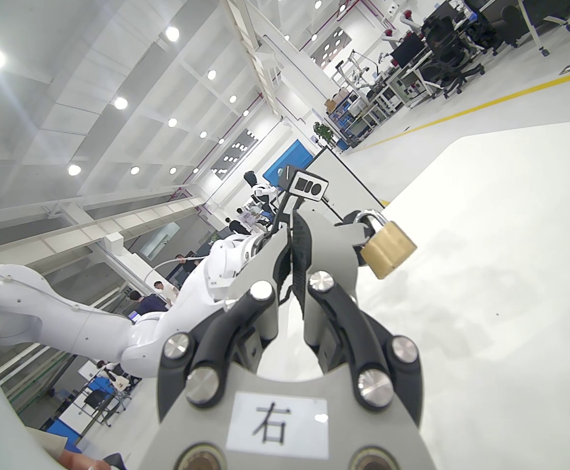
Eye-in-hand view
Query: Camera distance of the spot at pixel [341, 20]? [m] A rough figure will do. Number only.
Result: 5.3
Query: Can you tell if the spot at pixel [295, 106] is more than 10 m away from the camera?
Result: Nope
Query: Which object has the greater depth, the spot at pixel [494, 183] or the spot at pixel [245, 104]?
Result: spot at pixel [245, 104]
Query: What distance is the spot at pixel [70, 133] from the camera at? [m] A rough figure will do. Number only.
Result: 3.1
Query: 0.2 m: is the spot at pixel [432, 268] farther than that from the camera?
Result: Yep
